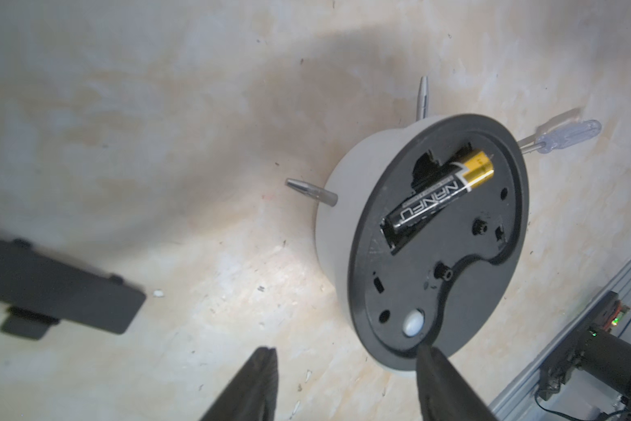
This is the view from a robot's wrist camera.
To line the hand up with the battery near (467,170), how far left or right, and how far up or down in cm? A rough figure will do. Count right and up as positive. [+5, +5]
Question for the scene: gripper goes 8 centimeters ahead in its facing direction — is the battery still beyond it? no
